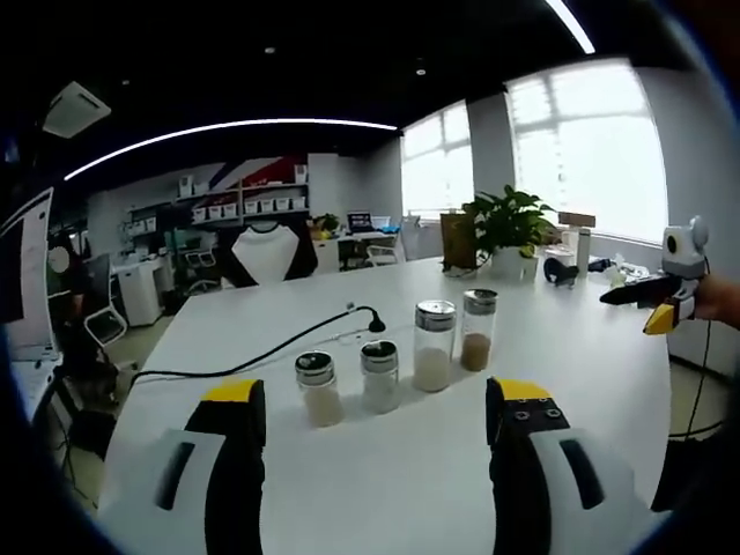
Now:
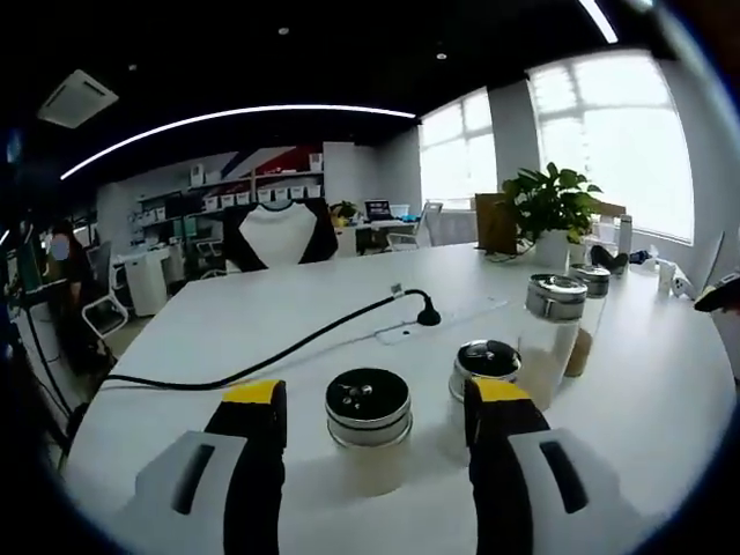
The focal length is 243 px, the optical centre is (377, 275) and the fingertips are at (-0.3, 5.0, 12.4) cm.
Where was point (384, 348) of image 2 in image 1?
[343, 348]
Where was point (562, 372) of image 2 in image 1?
[465, 367]
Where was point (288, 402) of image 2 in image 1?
[266, 398]
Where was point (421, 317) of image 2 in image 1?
[371, 326]
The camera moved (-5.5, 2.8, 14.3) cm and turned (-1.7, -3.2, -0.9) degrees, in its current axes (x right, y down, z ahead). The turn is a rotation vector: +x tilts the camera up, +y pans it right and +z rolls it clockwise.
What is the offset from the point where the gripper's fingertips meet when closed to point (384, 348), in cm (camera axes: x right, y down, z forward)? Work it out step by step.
Same point in image 1: (343, 348)
Lens distortion: too large to triangulate
Depth by eye: about 30.8 cm
Right of the camera: about 0.9 cm
Down from the camera: about 9.6 cm
From the fingertips = (right, down, depth) - fingertips = (0.9, 9.6, 30.8) - (-0.3, 5.0, 12.4) = (1.2, 4.6, 18.4) cm
If I closed now, would that point be between the fingertips? no
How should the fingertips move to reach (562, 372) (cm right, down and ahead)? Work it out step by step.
Same point in image 1: (465, 367)
Lens distortion: too large to triangulate
Depth by eye: about 15.5 cm
Right of the camera: about 16.4 cm
Down from the camera: about 8.7 cm
From the fingertips = (right, down, depth) - fingertips = (16.4, 8.7, 15.5) - (-0.3, 5.0, 12.4) = (16.7, 3.7, 3.1) cm
If I closed now, would that point be between the fingertips? no
